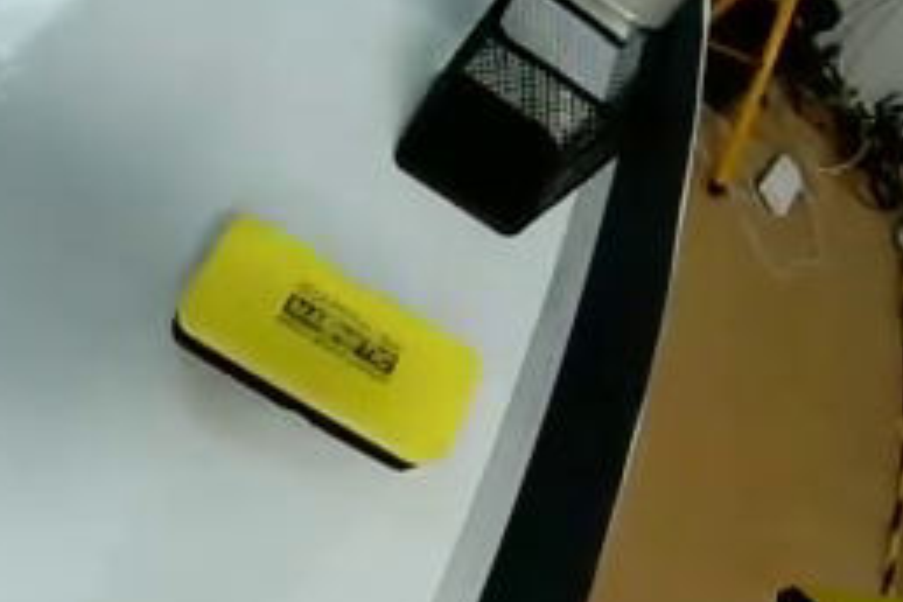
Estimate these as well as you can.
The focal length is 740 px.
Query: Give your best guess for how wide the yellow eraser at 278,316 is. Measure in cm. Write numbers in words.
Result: five centimetres
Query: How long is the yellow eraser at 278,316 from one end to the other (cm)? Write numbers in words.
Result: eleven centimetres
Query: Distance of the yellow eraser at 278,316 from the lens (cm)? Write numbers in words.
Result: twenty-six centimetres
